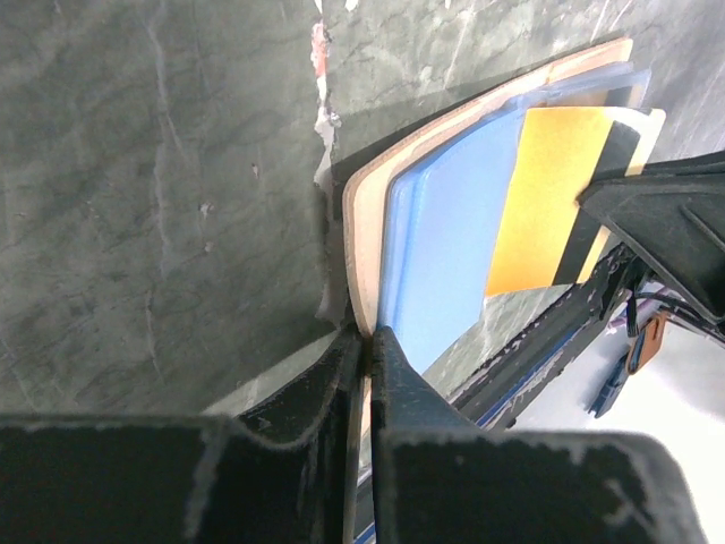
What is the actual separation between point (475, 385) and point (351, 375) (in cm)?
19.6

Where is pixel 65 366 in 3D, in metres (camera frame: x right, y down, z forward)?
(-0.058, 0.018, 0.098)

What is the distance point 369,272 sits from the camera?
13.4 centimetres

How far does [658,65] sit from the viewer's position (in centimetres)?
23.4

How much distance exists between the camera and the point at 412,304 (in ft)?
0.50

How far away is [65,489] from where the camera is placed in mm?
32

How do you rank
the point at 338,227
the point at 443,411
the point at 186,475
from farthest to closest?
the point at 338,227, the point at 443,411, the point at 186,475

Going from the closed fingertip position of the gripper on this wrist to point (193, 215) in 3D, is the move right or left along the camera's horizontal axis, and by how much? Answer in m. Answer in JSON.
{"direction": "left", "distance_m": 0.036}

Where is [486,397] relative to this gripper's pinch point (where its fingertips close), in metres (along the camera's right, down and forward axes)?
(0.076, 0.061, 0.156)

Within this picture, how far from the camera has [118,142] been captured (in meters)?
0.08

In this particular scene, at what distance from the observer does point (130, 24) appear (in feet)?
0.25

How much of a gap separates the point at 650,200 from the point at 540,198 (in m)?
0.04

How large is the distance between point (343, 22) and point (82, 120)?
0.177ft

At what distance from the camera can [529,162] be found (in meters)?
0.17

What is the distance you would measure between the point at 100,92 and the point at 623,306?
519 mm

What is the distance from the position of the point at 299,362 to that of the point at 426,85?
0.288ft

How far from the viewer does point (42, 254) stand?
3.33 inches

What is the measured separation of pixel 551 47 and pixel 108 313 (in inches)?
6.00

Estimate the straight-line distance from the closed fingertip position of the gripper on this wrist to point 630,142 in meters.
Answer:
0.12

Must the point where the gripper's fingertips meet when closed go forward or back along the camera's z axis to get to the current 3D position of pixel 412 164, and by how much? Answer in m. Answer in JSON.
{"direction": "back", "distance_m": 0.020}

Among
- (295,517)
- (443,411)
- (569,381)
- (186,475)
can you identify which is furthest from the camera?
(569,381)

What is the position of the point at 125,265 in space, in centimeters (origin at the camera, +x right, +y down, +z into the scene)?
(-4.5, -0.1, 9.6)

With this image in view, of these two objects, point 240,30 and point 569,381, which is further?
point 569,381

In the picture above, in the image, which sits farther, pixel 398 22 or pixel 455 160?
pixel 455 160

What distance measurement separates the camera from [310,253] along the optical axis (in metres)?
0.13

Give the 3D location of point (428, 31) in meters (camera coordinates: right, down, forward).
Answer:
(0.016, -0.059, 0.118)

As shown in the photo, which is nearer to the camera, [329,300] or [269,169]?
[269,169]
